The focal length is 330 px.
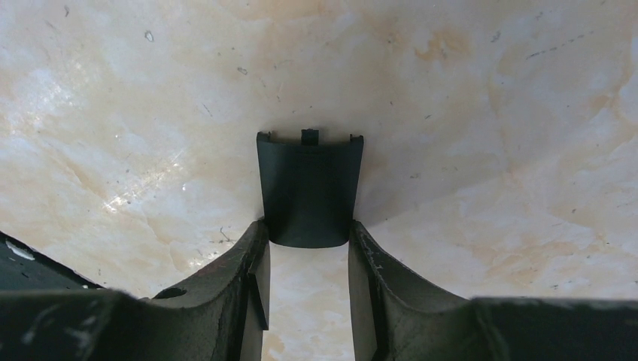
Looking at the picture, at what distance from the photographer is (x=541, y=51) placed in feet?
0.324

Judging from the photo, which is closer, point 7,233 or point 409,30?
point 409,30

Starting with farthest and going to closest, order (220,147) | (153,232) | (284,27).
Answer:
(153,232)
(220,147)
(284,27)

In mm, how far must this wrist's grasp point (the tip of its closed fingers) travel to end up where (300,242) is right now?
8

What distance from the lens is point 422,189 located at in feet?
0.442

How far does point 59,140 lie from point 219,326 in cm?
10.9

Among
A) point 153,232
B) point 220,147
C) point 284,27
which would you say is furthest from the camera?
point 153,232

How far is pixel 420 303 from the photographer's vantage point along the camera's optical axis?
63 mm

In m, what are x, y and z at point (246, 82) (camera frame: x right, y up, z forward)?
(-0.024, 0.033, 0.106)

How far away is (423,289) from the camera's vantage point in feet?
0.248

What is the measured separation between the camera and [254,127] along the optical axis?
0.384ft

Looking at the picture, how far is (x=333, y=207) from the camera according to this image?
0.442 ft

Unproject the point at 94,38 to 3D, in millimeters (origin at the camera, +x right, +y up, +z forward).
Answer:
(-68, 44, 98)

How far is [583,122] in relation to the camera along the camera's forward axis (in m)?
0.114

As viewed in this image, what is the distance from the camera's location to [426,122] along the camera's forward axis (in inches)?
4.53

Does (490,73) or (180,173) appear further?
(180,173)

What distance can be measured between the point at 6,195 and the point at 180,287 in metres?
0.122

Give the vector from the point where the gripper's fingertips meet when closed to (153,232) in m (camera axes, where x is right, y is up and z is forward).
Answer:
(-0.075, -0.003, 0.005)

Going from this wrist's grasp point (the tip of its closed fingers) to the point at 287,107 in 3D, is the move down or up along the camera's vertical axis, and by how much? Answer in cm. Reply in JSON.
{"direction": "up", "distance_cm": 4.6}

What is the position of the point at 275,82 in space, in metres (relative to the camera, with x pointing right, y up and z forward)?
(-0.014, 0.033, 0.106)

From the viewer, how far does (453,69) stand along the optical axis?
10.3cm

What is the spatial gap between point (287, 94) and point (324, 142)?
0.074 ft

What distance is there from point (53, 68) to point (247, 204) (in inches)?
3.19

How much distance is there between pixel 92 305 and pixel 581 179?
163 mm

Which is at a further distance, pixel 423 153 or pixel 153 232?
pixel 153 232

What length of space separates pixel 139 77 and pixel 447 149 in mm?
110

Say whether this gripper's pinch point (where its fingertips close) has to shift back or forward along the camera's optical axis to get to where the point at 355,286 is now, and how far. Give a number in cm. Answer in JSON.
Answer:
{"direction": "back", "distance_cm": 3.5}
